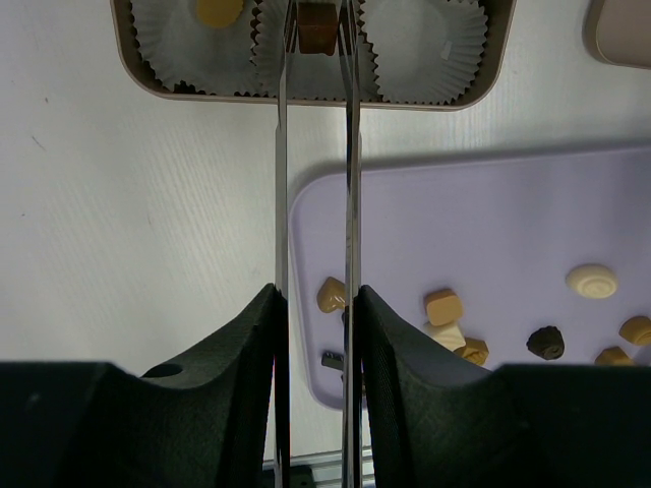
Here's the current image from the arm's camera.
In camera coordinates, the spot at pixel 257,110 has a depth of 0.253 meters.
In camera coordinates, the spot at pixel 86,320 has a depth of 0.319 meters.
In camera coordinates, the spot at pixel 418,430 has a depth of 0.054 meters.
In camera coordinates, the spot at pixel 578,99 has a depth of 0.258 meters.
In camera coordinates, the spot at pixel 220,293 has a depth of 0.313 meters.
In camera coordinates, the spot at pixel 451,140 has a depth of 0.267 meters.
